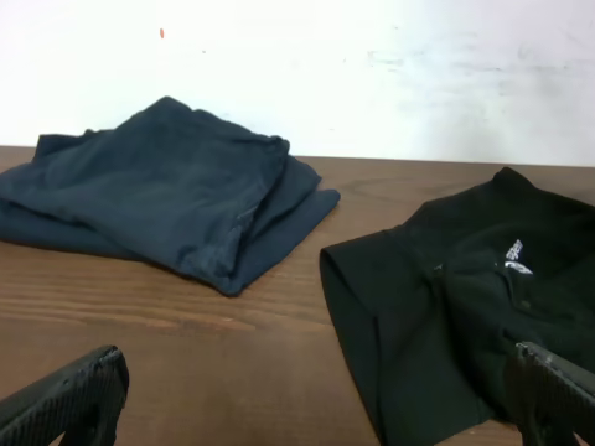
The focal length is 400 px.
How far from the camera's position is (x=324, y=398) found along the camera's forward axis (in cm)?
26.8

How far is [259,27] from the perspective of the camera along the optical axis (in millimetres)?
510

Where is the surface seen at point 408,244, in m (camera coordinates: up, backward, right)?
(-0.022, -0.405, 0.113)

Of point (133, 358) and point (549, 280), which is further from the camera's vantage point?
point (549, 280)

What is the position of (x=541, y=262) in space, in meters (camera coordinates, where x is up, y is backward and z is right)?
(-0.039, -0.383, 0.240)

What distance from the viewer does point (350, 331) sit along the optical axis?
31.4 cm

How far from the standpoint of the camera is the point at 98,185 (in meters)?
0.41

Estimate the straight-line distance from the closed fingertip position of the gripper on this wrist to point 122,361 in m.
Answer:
0.04

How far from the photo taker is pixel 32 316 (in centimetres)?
32.8

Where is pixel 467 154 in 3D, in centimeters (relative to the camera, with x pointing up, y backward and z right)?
(10.3, -59.1, 25.6)

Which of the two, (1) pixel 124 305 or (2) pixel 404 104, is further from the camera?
(2) pixel 404 104

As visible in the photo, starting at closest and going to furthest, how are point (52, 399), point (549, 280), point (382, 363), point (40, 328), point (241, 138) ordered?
point (52, 399), point (382, 363), point (40, 328), point (549, 280), point (241, 138)

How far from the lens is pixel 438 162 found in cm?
59.5

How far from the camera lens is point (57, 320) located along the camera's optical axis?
32.6 centimetres

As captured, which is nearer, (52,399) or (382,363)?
(52,399)

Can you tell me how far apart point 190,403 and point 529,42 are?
22.19 inches

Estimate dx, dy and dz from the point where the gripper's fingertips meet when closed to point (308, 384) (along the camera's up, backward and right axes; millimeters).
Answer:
(-77, -181, 3)

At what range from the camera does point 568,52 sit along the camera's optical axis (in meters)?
0.51

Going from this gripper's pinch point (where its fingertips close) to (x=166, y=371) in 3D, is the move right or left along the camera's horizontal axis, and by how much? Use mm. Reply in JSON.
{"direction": "left", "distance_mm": 96}

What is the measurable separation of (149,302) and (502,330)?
0.28 m

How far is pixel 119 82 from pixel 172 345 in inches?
15.88

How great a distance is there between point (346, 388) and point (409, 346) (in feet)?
0.20

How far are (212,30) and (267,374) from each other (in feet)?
1.41

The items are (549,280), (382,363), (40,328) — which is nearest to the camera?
(382,363)

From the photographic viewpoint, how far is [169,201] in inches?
14.82

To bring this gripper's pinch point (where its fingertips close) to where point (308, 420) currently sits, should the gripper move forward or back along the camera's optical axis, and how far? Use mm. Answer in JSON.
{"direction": "forward", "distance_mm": 159}

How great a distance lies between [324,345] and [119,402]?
0.23 meters
